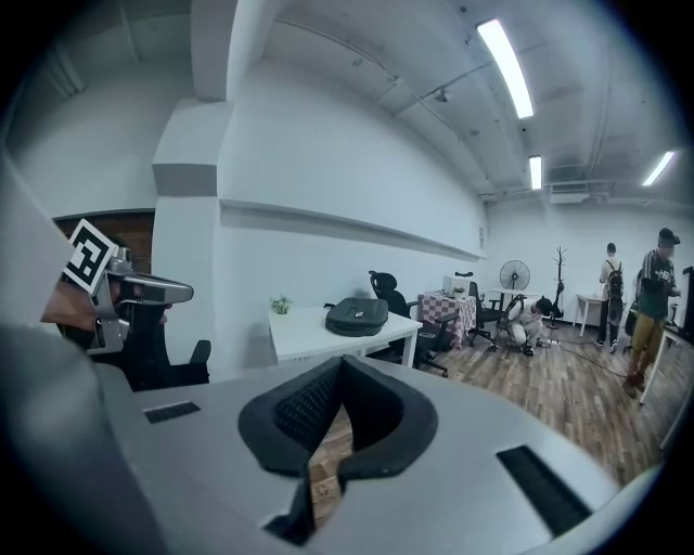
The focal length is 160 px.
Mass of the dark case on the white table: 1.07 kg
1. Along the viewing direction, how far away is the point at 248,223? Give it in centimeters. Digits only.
106
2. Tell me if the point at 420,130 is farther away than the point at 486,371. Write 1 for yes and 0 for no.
1
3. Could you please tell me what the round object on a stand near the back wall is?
It is a standing fan.
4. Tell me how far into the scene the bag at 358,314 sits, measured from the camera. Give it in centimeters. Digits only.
91
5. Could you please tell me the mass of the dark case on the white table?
1.07 kg
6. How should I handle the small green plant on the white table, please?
Gently, keeping it upright.
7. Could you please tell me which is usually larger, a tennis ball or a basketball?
A basketball is usually larger than a tennis ball.
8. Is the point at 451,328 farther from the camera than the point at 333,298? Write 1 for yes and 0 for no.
1
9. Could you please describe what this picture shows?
A fisheye view from a gripper shows a white-walled room with a wooden-look floor, white tables, office chairs, a standing fan and several people, some of them standing in the background.
